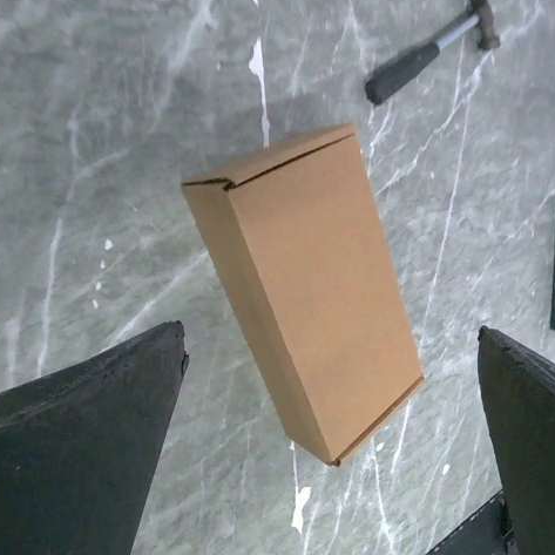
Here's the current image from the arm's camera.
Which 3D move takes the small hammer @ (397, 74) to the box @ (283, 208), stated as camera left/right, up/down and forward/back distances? 6.8 centimeters left; 11.0 centimeters down; 10.4 centimeters back
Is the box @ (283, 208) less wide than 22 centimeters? yes
